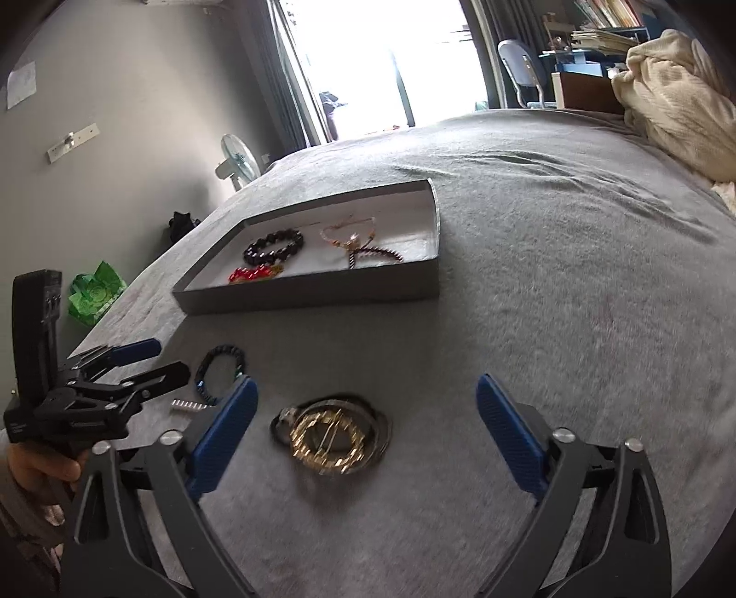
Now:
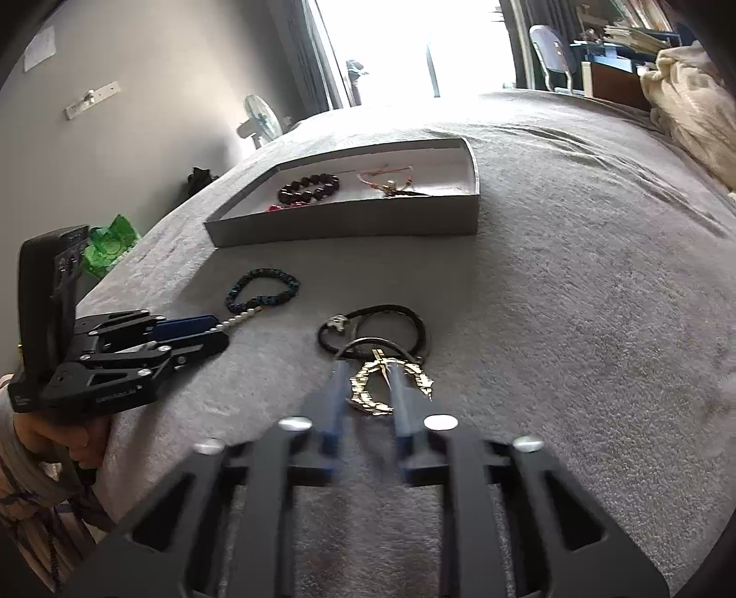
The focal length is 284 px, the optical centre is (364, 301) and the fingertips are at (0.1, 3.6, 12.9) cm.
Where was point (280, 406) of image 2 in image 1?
[242, 497]
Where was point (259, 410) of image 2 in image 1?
[224, 500]
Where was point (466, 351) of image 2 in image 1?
[420, 442]
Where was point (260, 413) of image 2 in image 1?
[225, 503]
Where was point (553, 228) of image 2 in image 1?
[524, 279]
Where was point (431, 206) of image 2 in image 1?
[386, 274]
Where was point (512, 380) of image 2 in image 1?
[467, 473]
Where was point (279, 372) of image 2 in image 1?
[240, 463]
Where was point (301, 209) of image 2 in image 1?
[258, 283]
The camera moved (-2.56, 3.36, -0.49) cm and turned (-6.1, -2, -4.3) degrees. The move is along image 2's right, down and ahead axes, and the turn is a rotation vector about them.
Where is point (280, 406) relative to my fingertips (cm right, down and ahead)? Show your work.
Match in image 1: (242, 497)
Lens distortion: too large to triangulate
Depth: about 13.2 cm
Right of the camera: about -4.3 cm
Down from the camera: about 5.3 cm
Offset = (right, down, depth) - fingertips = (-4.3, 5.3, 13.2) - (0.1, 3.6, 12.9) = (-4.4, 1.7, 0.3) cm
Between the fingers? maybe
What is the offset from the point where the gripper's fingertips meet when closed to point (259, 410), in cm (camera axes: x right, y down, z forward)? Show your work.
Match in image 1: (224, 500)
Lens distortion: too large to triangulate
Depth: about 13.1 cm
Right of the camera: about -5.4 cm
Down from the camera: about 5.6 cm
Offset = (right, down, depth) - fingertips = (-5.4, 5.6, 13.1) - (0.1, 3.6, 12.9) = (-5.5, 2.0, 0.2) cm
Between the fingers? no
